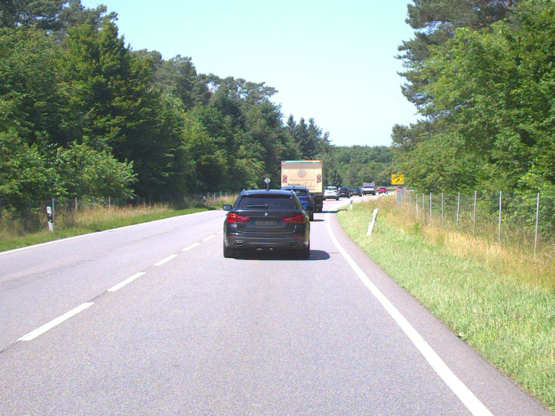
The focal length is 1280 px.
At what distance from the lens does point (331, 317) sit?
15.1 meters

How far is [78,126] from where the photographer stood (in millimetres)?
79190

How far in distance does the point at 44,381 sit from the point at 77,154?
5524 cm

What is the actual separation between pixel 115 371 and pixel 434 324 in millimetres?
4951

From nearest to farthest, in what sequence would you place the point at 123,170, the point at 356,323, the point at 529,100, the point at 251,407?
the point at 251,407
the point at 356,323
the point at 529,100
the point at 123,170

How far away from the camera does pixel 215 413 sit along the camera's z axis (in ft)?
28.4

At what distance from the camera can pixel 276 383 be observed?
32.8 ft

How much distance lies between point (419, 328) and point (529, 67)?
91.4 ft

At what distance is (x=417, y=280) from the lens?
66.5 feet

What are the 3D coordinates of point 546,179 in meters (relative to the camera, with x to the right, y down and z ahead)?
(8.49, -0.88, 40.38)

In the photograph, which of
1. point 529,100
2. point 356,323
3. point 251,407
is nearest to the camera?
point 251,407

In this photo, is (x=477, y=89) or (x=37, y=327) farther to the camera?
(x=477, y=89)

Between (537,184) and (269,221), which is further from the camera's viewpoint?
(537,184)

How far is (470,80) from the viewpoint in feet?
139

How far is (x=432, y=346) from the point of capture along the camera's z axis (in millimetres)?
12412

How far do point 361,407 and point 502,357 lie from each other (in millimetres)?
2758

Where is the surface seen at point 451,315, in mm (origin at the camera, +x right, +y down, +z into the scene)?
(2031, 1252, 14971)

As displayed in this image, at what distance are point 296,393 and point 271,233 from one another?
16333 mm

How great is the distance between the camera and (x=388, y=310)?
15.9 meters

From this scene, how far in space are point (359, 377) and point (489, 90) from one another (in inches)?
1417

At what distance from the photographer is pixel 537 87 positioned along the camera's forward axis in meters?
38.0

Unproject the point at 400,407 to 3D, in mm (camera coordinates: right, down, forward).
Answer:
(863, 1393, 8987)
